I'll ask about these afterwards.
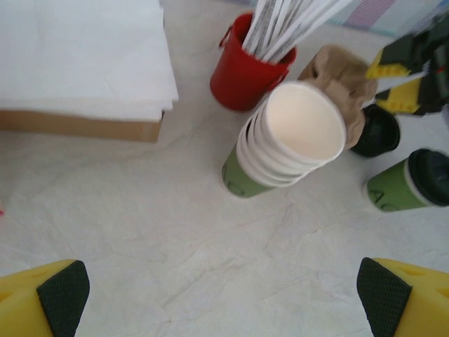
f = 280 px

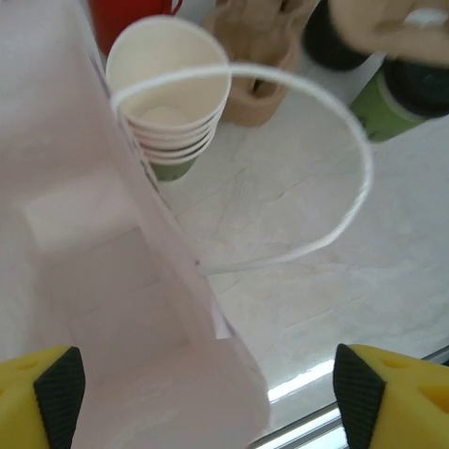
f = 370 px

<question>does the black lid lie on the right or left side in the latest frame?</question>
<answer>Right</answer>
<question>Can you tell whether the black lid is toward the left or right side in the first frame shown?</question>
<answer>Right</answer>
